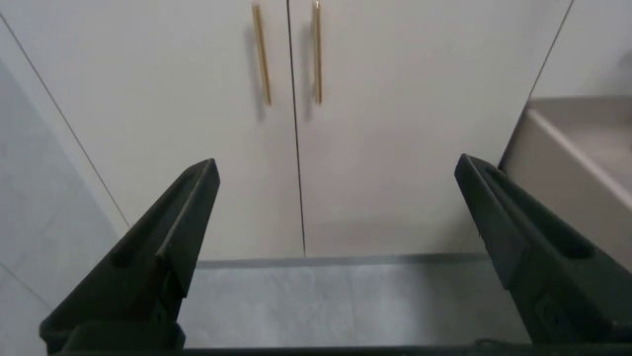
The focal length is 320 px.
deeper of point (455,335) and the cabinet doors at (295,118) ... point (455,335)
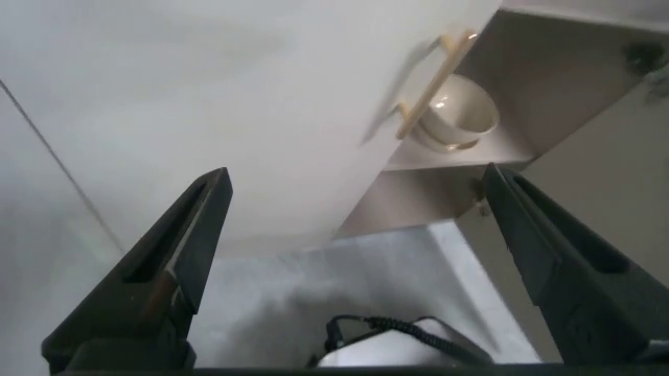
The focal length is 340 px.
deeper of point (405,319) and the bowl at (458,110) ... point (405,319)
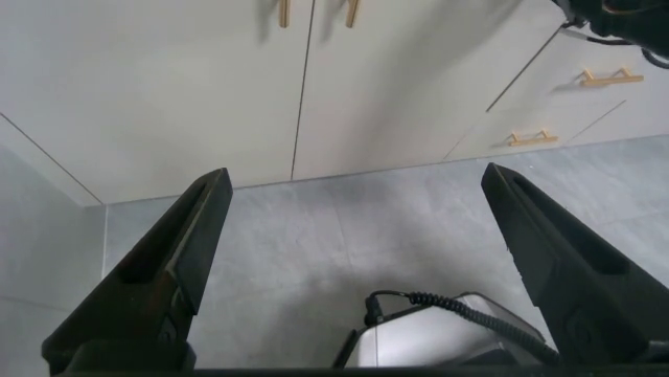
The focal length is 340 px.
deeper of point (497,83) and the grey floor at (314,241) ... the grey floor at (314,241)
